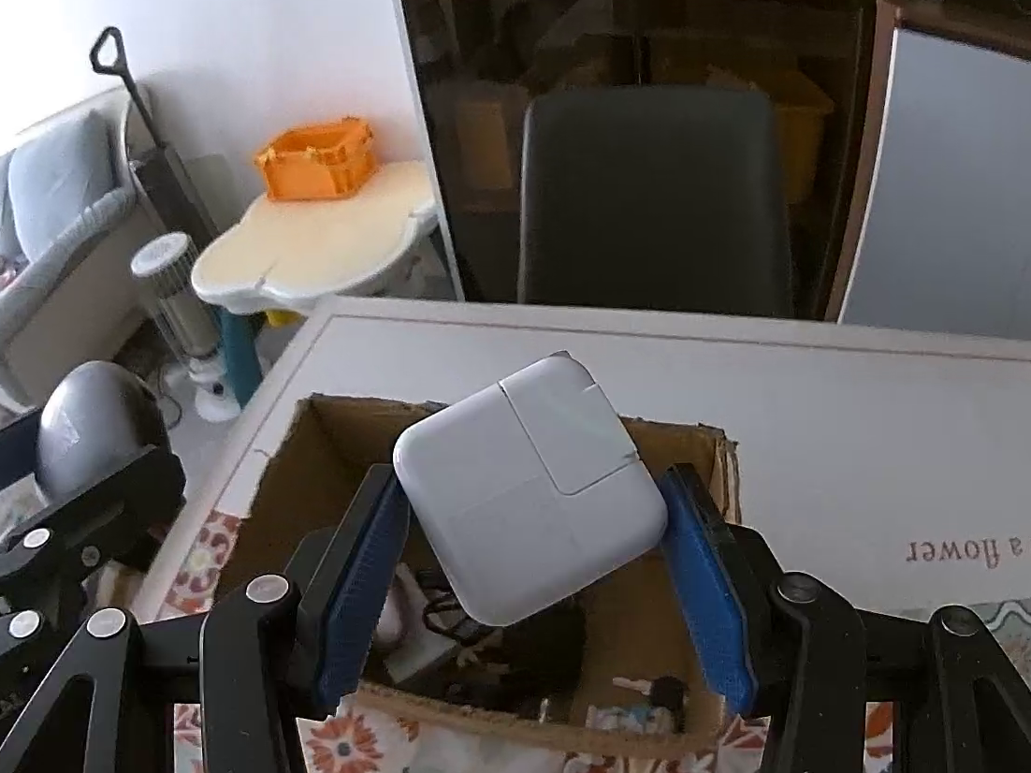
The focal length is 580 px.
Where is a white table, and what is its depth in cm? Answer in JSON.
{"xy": [897, 417], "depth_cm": 42.3}
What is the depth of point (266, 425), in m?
0.503
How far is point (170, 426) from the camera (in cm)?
150.5
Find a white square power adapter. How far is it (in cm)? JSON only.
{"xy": [528, 496], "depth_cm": 10.1}
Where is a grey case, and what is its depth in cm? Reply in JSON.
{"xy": [87, 422], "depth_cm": 12.7}
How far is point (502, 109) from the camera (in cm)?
110.2
